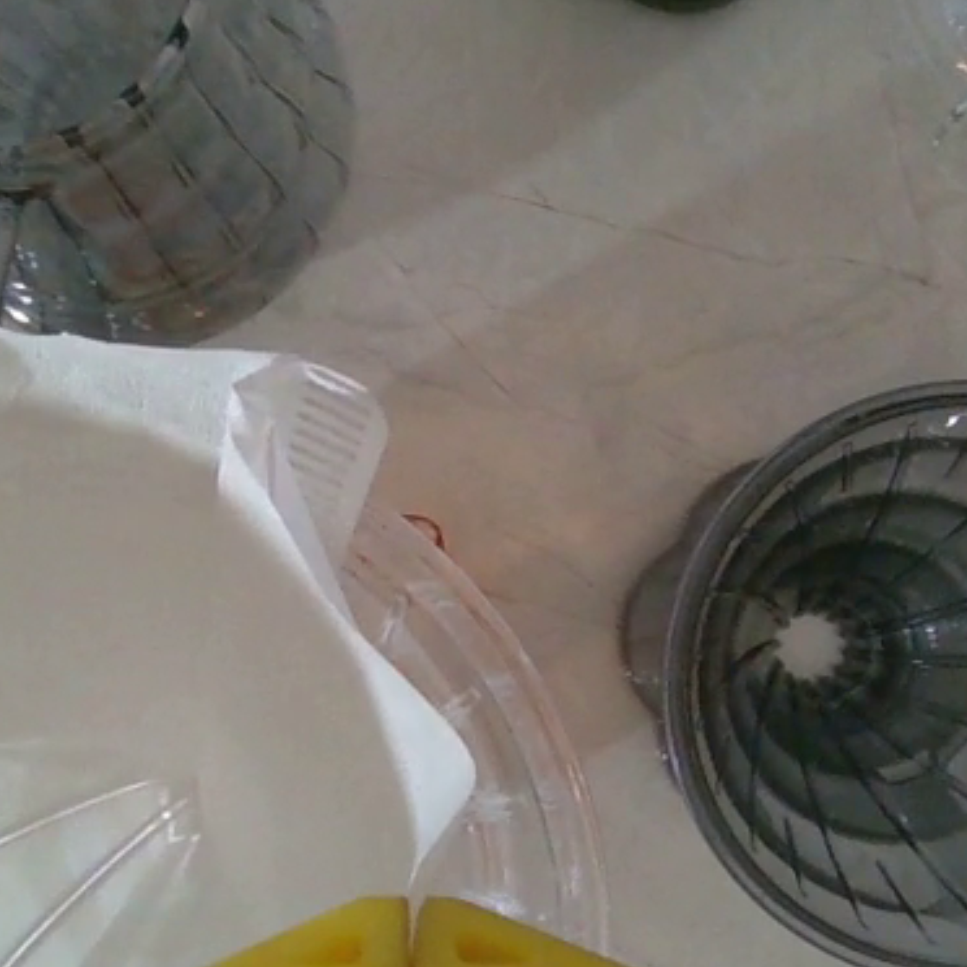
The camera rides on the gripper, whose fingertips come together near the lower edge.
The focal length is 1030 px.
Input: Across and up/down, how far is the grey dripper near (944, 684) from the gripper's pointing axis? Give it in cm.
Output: 12.4 cm right and 5.2 cm down
